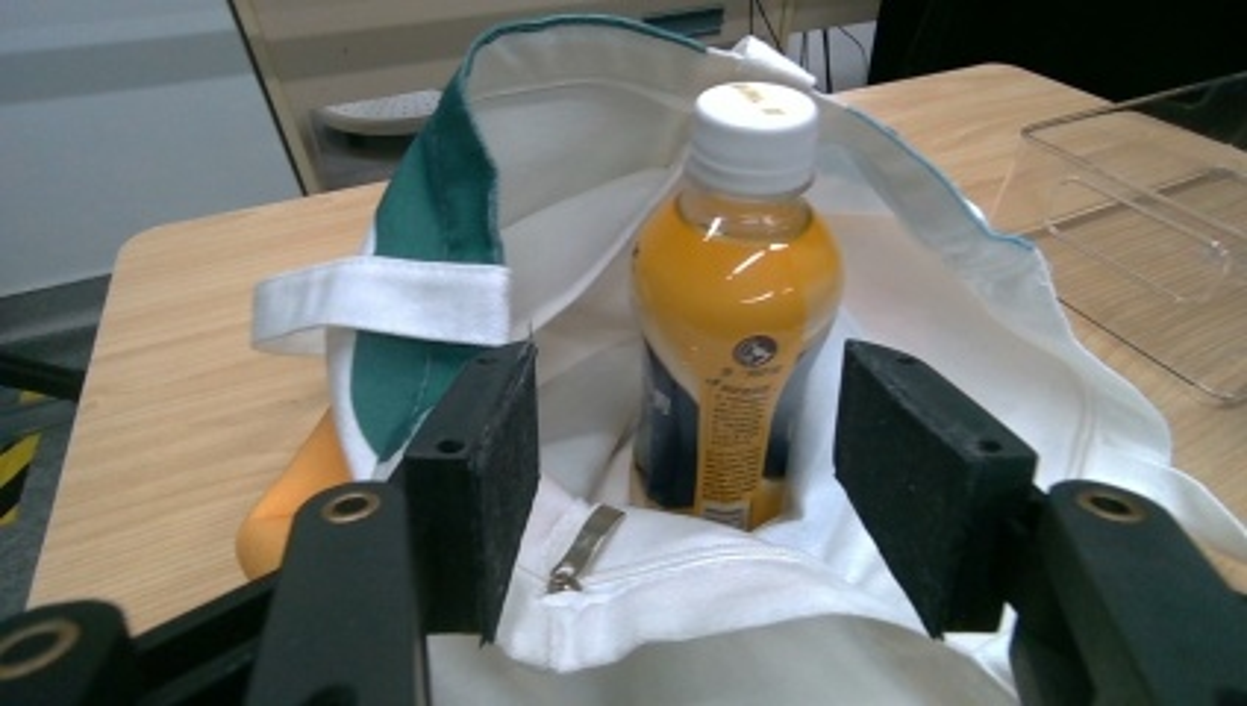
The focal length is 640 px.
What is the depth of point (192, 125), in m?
1.196
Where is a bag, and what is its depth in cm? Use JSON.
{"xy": [722, 613], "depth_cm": 15.4}
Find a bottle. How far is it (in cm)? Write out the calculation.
Pixel: (739, 272)
Opposite edges: (633, 274), (830, 325)
Size in pixels = √((830 − 633)² + (325 − 274)²) = 203 px
Physical size ≈ 5.4 cm
Depth = focal length × physical size / size in pixels = 640 × 5.4 / 203 = 17.0 cm
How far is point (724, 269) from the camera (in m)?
0.158
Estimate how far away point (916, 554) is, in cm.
8.1
